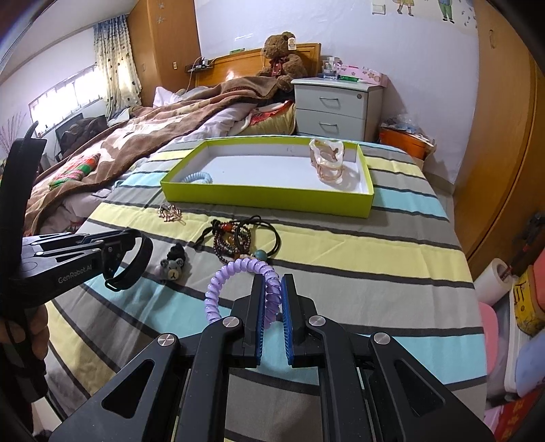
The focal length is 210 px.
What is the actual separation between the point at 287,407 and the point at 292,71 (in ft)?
4.389

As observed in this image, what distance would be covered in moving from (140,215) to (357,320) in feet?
0.984

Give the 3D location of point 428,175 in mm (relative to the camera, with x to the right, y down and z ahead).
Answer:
(1067, -359, 1093)

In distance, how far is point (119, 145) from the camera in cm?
78.4

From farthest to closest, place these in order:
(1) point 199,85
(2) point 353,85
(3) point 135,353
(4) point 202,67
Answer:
(1) point 199,85
(4) point 202,67
(2) point 353,85
(3) point 135,353

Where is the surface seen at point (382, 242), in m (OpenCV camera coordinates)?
(0.116, 0.015, 0.197)

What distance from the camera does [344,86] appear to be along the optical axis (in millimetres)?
757

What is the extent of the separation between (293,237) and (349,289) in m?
0.079

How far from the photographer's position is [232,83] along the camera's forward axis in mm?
1033

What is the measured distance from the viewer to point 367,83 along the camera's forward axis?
0.847 meters

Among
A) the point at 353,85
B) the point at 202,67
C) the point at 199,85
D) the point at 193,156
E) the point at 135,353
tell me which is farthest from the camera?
the point at 199,85

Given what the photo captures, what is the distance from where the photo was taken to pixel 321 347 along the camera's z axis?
65mm

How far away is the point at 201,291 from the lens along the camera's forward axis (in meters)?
0.176

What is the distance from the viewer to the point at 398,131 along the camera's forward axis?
94.7 centimetres

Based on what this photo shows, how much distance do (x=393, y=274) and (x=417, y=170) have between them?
0.813 ft

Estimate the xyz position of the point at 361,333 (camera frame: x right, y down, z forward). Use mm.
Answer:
(70, 81, 136)

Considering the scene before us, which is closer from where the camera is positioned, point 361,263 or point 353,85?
point 361,263

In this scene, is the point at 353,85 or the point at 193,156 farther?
the point at 353,85

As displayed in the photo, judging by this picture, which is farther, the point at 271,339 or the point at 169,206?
the point at 169,206

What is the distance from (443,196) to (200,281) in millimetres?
1472

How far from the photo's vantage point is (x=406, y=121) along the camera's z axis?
951 millimetres

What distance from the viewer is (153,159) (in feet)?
1.396

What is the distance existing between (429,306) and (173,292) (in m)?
0.236
